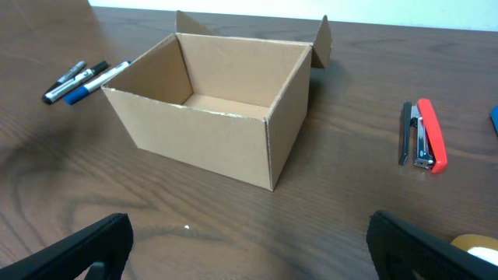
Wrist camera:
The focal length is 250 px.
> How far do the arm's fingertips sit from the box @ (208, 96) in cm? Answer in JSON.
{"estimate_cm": 32.6}
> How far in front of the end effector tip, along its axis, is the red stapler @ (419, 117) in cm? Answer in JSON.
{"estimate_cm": 20.8}
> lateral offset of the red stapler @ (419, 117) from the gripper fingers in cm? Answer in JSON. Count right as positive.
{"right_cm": 20.1}
